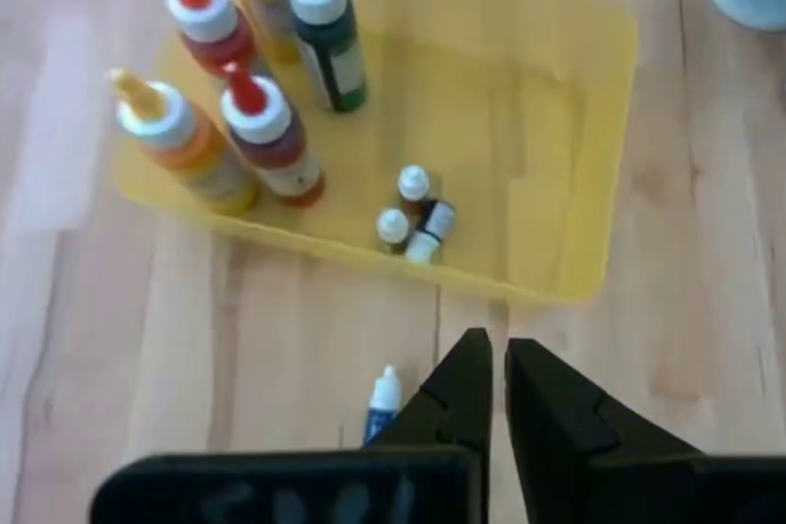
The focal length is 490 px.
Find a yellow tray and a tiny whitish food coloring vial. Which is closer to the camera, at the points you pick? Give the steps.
Yellow tray: at (503, 68), depth ≈ 34.6 cm
Tiny whitish food coloring vial: at (430, 234), depth ≈ 29.3 cm
Comparison: 29.3 < 34.6
Answer: tiny whitish food coloring vial
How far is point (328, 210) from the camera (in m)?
0.311
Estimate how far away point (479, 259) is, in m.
0.312
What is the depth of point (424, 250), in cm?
29.1
